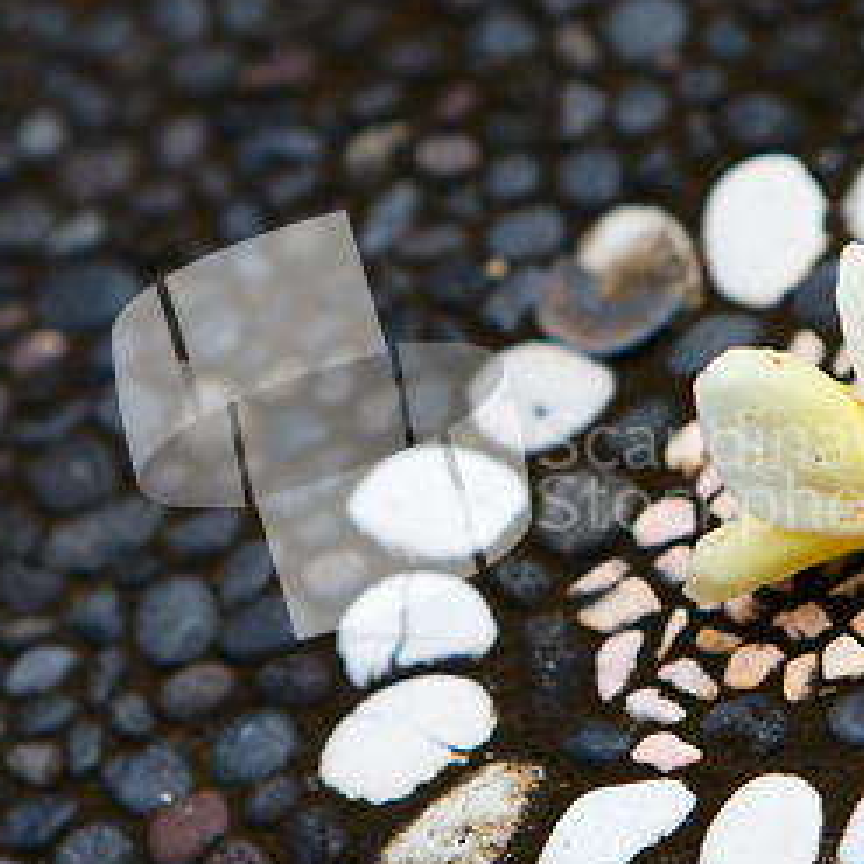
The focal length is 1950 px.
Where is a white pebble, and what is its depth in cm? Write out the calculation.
Position in the image: (407, 736)
Endpoints: (323, 781), (487, 694)
Span in the image = sqrt((487 - 323)^2 + (781 - 694)^2) = 186 px
Physical span ≈ 3.0 cm
Depth = focal length * physical span / span in the image = 1950 * 3.0 / 186 = 31.5 cm
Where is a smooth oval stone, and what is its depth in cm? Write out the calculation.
Position in the image: (435, 505)
Endpoints: (348, 505), (526, 501)
Span in the image = sqrt((526 - 348)^2 + (505 - 501)^2) = 178 px
Physical span ≈ 3.0 cm
Depth = focal length * physical span / span in the image = 1950 * 3.0 / 178 = 32.9 cm
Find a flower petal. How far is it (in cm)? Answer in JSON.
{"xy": [809, 452], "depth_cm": 27.4}
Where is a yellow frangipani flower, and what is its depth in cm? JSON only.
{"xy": [848, 456], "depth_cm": 27.6}
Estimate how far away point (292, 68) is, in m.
0.391
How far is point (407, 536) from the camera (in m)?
0.332
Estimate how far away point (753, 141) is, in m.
0.357
